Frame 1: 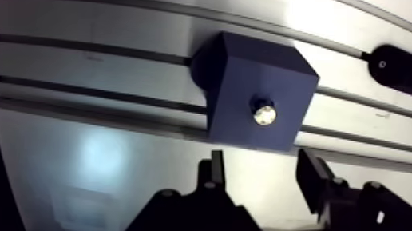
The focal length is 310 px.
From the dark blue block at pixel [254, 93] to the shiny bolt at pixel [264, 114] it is 1.8 centimeters.
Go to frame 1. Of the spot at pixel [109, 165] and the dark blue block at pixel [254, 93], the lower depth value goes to the dark blue block at pixel [254, 93].
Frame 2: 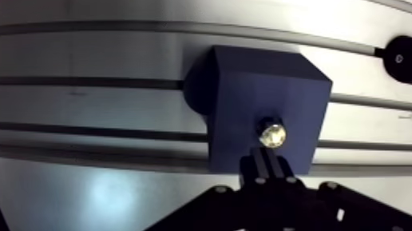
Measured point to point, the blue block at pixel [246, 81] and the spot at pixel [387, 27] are 16.1 centimeters apart.
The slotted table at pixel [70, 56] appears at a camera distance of 24.3 centimeters.
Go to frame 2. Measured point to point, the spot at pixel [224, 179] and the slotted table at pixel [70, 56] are 18.1 centimeters apart.
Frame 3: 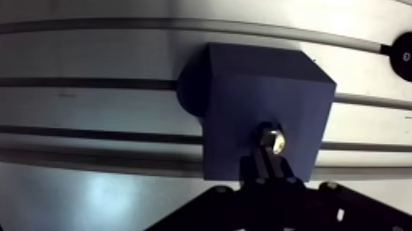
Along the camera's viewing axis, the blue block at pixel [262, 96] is 17.2 centimeters out.
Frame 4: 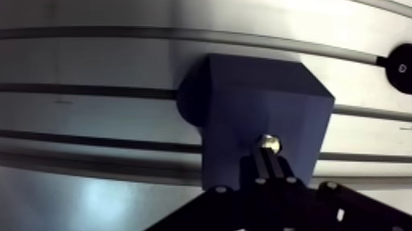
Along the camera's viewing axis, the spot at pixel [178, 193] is 27.5 centimeters out.
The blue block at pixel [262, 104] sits 17.4 centimeters from the camera.
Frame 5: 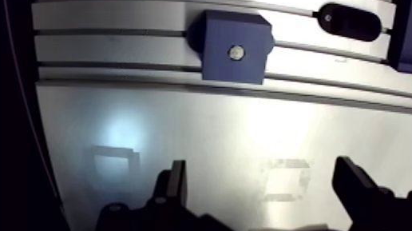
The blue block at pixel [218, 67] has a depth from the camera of 35.6 centimeters.
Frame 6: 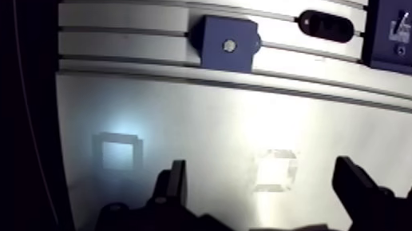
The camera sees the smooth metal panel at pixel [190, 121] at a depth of 53.4 centimeters.
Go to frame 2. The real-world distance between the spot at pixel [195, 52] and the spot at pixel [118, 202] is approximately 17.0 centimeters.
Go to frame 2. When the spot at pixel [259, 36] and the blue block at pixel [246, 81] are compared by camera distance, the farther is the spot at pixel [259, 36].
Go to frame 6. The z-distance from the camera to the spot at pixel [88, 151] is 55.1 centimeters.
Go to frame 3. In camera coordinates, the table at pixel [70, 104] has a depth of 24.8 centimeters.
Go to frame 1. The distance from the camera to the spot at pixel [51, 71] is 29.2 centimeters.
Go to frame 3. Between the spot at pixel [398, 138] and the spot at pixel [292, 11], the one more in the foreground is the spot at pixel [292, 11].
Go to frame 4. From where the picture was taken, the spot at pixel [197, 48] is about 22.8 centimeters away.
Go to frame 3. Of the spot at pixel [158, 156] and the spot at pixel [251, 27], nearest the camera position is the spot at pixel [251, 27].
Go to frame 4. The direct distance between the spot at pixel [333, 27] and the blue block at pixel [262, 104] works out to 10.5 centimeters.
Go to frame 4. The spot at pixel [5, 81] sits 23.4 centimeters from the camera.
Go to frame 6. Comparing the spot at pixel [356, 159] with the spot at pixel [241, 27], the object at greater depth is the spot at pixel [356, 159].
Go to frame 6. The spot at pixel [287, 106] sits 52.8 centimeters from the camera.
